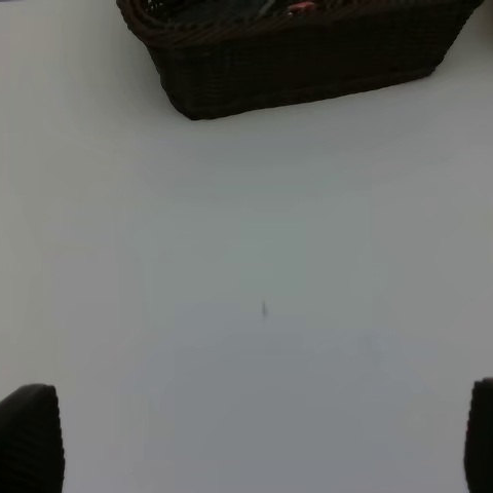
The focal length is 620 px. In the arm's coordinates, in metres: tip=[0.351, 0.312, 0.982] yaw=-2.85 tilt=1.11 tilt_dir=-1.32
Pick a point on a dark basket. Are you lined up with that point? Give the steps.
Dark basket: at (302, 51)
Where the gripper would land if lowered straight down: below the image
Gap right in the image ≈ 0.053 m
Gap up in the image ≈ 0.360 m
Image right, in the arm's axes = (cos(yaw), sin(yaw)) = (cos(-2.85), sin(-2.85)) = (-0.958, -0.287)
Image up, in the arm's axes = (-sin(yaw), cos(yaw)) = (0.287, -0.958)
Move = gap right · image right + gap up · image up = 0.053 · (-0.958, -0.287) + 0.360 · (0.287, -0.958) = (0.053, -0.360) m
Target = tip + move = (0.351, 0.312) + (0.053, -0.360) = (0.404, -0.048) m
Distance to move = √(0.053² + (-0.360)²) = 0.364 m
Lined up (within 0.02 m)? 0.364 ≥ 0.02, so no
